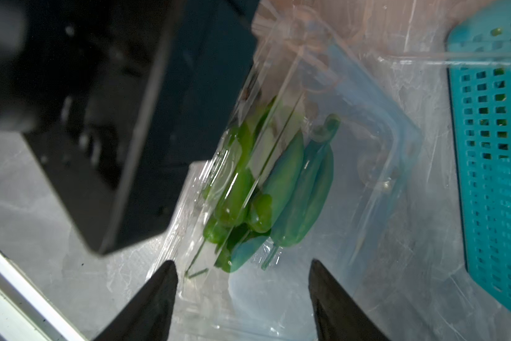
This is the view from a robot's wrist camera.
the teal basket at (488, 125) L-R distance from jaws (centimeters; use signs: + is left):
-24
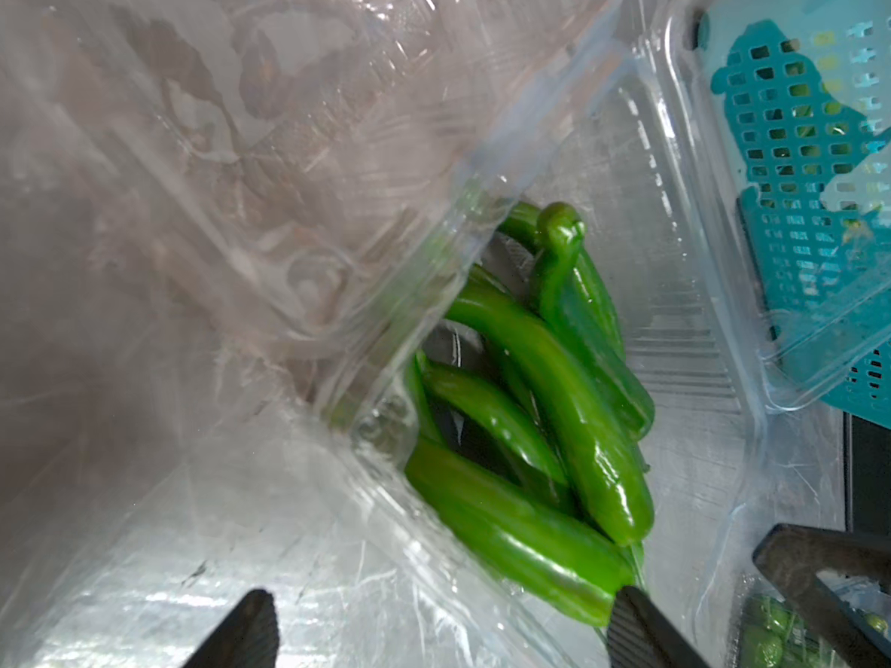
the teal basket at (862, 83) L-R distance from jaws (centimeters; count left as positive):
-18
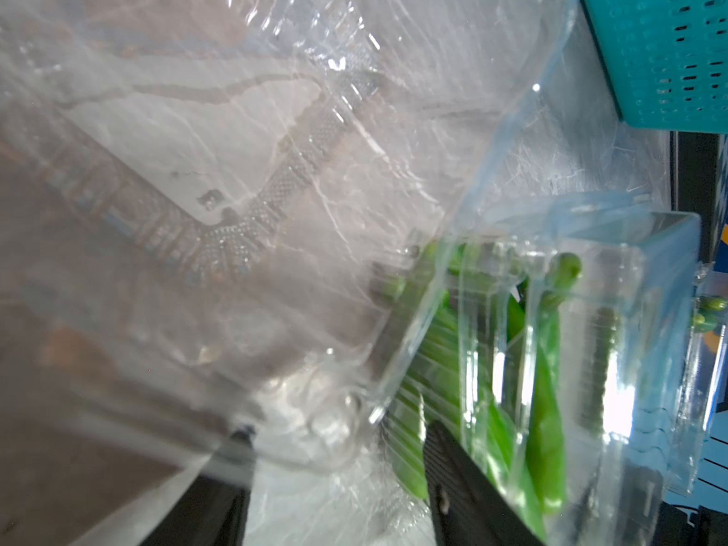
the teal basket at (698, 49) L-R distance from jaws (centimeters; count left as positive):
-22
